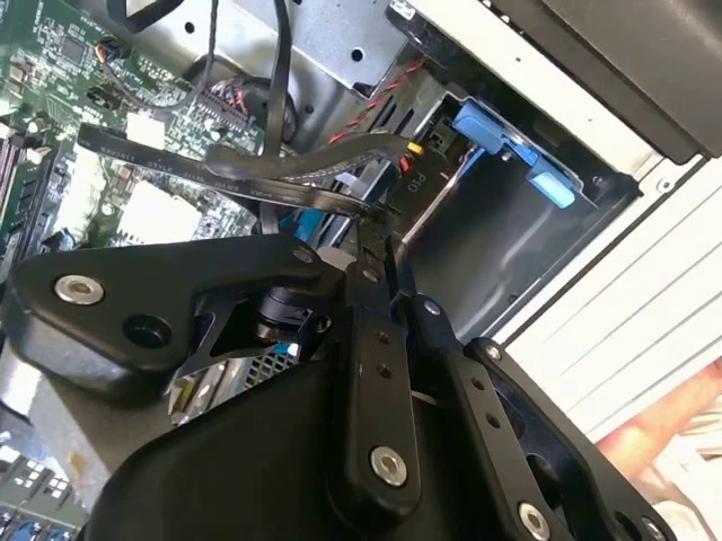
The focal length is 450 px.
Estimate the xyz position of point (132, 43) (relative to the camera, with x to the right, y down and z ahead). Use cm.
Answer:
(-13.4, -13.3, 26.0)

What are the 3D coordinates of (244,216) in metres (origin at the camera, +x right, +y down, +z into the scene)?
(-0.079, -0.036, 0.304)

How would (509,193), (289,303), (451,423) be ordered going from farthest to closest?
(509,193)
(289,303)
(451,423)

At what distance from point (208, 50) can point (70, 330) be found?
25.2 cm

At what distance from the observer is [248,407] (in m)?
0.071

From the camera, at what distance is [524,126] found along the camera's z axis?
0.140 m

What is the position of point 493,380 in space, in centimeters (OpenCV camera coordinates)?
(3.2, 2.7, 10.7)

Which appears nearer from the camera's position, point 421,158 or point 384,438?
point 384,438

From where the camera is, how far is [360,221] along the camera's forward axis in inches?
5.79

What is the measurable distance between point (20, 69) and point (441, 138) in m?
0.264

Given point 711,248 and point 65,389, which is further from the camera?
point 711,248

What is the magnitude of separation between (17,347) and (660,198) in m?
0.163

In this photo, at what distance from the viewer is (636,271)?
34.2cm

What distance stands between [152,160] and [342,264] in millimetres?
71

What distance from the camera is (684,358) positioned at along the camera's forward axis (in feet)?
1.262

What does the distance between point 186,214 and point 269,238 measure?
8.38 inches

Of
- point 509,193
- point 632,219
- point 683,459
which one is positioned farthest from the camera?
point 683,459

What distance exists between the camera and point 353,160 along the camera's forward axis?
13.8 cm

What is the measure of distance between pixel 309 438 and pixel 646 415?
591 millimetres

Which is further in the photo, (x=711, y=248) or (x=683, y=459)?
(x=683, y=459)

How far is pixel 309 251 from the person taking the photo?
114mm

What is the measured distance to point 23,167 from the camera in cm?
26.7

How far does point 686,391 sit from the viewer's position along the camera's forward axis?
0.527m
